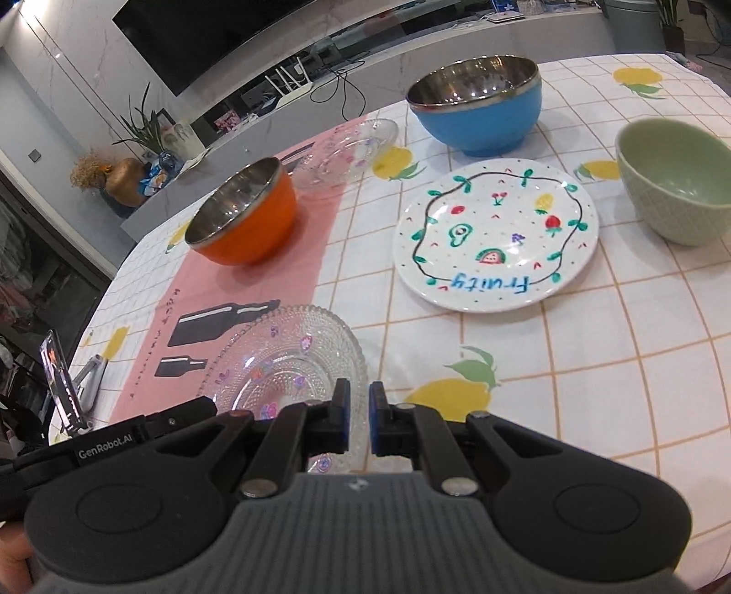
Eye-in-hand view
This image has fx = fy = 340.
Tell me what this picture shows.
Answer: It shows a table with a lemon-patterned covering, set with several colorful bowls and plates, with a black gripper in the foreground.
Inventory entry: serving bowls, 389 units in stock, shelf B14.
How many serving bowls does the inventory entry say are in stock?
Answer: The entry says 389 units are in stock.
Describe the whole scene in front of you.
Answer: Bowls and plates are spread over a table whose covering has a tile-like grid, lemons and a pink section with dark kitchen utensil shapes. Your black gripper is in the foreground, by a clear textured plate. Behind the table is a ledge with some cables on it, and there are plants in the background.
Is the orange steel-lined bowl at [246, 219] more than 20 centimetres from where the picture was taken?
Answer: yes
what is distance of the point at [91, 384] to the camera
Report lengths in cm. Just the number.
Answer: 41.2
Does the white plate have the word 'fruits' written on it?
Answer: Yes, in blue letters.
